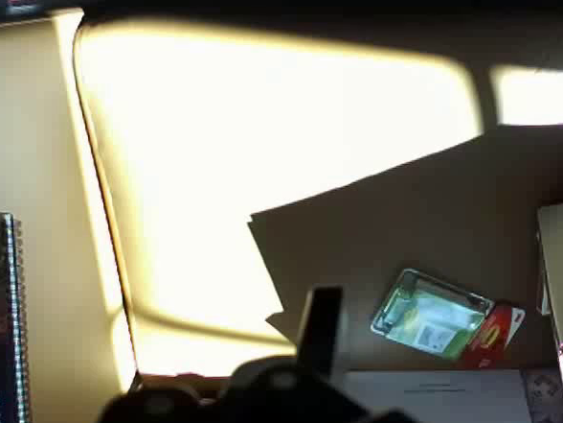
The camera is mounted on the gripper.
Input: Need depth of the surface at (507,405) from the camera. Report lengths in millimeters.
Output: Estimated at 839 mm.
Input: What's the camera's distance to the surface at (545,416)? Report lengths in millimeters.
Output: Roughly 823 mm.
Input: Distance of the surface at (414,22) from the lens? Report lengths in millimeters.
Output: I'd estimate 770 mm.
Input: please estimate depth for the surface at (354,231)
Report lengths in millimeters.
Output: It's 812 mm away.
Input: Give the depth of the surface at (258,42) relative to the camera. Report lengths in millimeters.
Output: 790 mm from the camera.
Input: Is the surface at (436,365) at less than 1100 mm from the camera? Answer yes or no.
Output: yes
